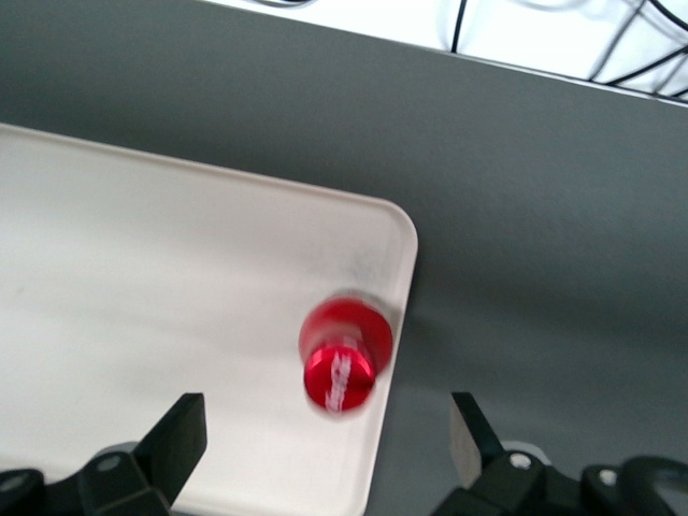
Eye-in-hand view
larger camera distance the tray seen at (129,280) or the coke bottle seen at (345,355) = The tray.
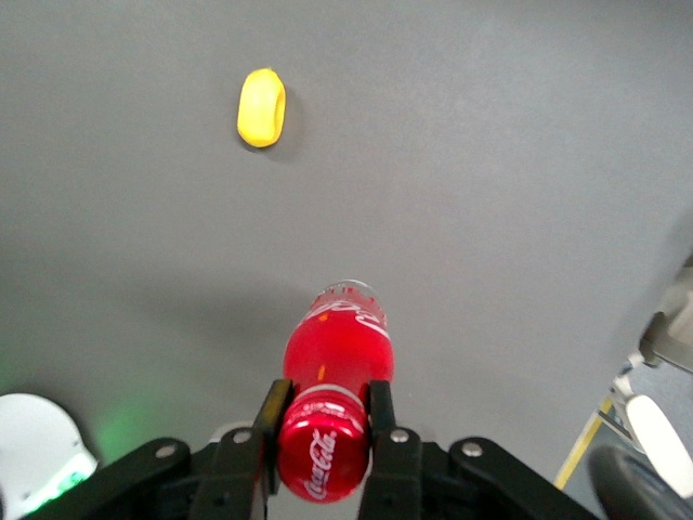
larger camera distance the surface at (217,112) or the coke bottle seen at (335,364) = The surface at (217,112).
